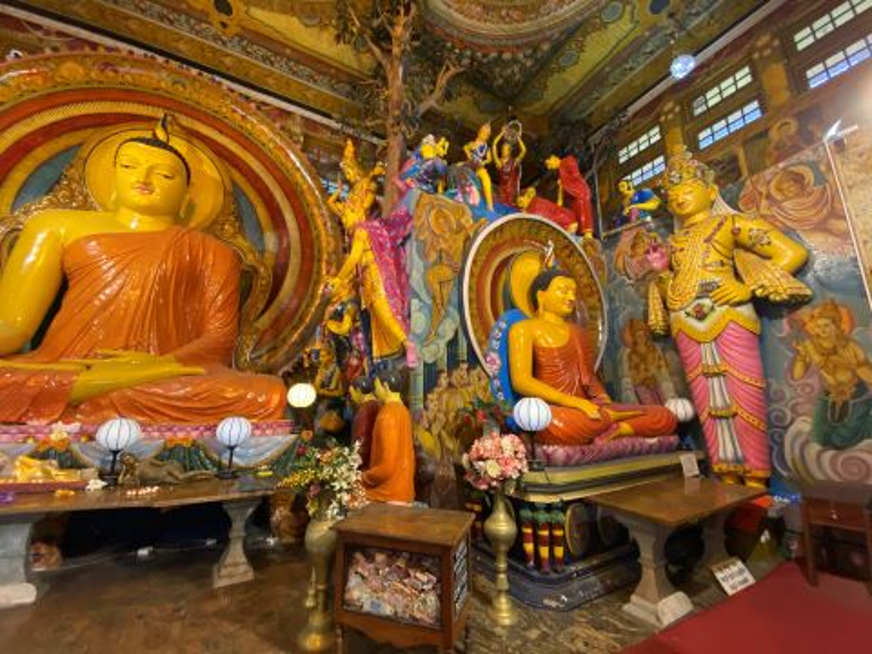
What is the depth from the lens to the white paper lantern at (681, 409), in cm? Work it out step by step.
Edge pixels: (670, 398), (690, 421)
Real span across the line of sight ~ 27.2 cm
Span in pixels = sqrt((690 - 670)**2 + (421 - 398)**2) = 30 px
Focal length ~ 380 px
Depth = focal length * real span / span in pixels = 380 * 27.2 / 30 = 344.5 cm
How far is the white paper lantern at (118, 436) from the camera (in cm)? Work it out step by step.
Edge pixels: (95, 435), (141, 435)
Real span across the line of sight ~ 30.7 cm
Span in pixels = 141 - 95 = 46 px
Depth = focal length * real span / span in pixels = 380 * 30.7 / 46 = 253.6 cm
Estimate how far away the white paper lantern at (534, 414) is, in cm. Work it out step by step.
Edge pixels: (511, 415), (552, 415)
Real span across the line of sight ~ 24.6 cm
Span in pixels = 552 - 511 = 41 px
Depth = focal length * real span / span in pixels = 380 * 24.6 / 41 = 228.0 cm
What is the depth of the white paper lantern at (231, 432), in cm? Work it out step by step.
Edge pixels: (215, 432), (251, 432)
Real span across the line of sight ~ 27.0 cm
Span in pixels = 251 - 215 = 36 px
Depth = focal length * real span / span in pixels = 380 * 27.0 / 36 = 285.0 cm
